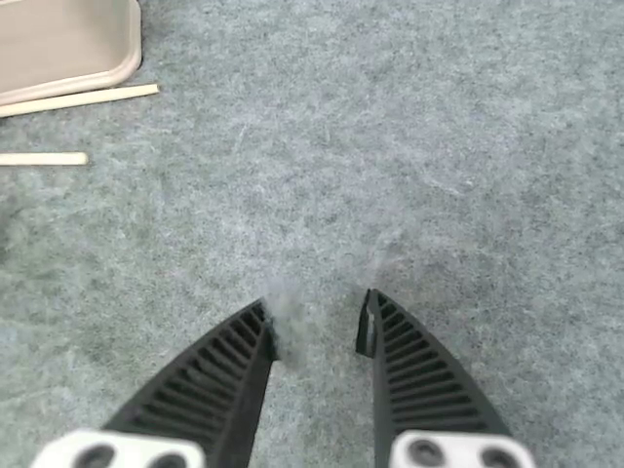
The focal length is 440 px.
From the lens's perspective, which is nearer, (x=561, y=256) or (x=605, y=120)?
(x=561, y=256)

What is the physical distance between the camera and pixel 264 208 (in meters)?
0.204

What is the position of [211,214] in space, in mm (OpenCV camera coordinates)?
(-51, -9, 204)

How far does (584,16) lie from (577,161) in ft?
0.319

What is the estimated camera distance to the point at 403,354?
0.102 meters

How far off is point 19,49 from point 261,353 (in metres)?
0.202

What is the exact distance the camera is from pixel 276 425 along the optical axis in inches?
6.47

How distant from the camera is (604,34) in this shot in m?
0.232

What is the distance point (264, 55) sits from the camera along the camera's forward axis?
0.801 ft

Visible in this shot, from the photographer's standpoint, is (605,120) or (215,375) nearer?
(215,375)

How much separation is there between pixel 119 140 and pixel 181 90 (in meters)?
0.043

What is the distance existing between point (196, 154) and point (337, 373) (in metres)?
0.126

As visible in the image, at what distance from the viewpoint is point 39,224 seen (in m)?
0.208

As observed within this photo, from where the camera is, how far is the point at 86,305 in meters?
0.190

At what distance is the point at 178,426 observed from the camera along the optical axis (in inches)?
3.30

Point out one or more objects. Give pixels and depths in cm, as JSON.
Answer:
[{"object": "basket", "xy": [69, 44], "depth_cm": 21.5}]

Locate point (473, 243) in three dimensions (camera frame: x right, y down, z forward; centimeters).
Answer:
(6.5, 0.4, 18.8)

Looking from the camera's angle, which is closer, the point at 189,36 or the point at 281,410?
the point at 281,410
